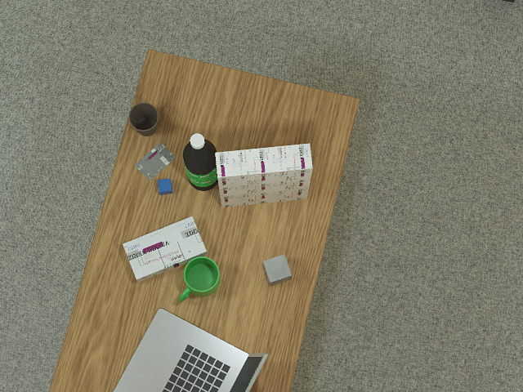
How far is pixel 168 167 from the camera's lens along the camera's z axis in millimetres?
2645

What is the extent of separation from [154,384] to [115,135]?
110.3 centimetres

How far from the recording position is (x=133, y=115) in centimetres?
261.9

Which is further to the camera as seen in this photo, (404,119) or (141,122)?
(404,119)

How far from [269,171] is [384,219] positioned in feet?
3.515

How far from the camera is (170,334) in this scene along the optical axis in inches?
100.01

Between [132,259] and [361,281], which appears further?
[361,281]

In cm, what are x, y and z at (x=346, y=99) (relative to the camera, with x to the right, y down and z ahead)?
(20.6, -23.5, 268.6)

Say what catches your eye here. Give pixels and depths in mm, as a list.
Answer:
- cube [165, 186]: 2603 mm
- box [164, 249]: 2557 mm

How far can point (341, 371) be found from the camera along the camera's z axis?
3.242 meters

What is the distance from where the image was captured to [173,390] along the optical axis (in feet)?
8.234

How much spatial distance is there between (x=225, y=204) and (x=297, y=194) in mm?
173

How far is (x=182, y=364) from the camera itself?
252.3cm

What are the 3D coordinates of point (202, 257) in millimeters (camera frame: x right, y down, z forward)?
(-135, 141, 2516)

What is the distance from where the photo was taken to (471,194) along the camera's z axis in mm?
3367

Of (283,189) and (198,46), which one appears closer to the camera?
(283,189)

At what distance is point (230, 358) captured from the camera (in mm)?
2528

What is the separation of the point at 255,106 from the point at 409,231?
2.845 ft
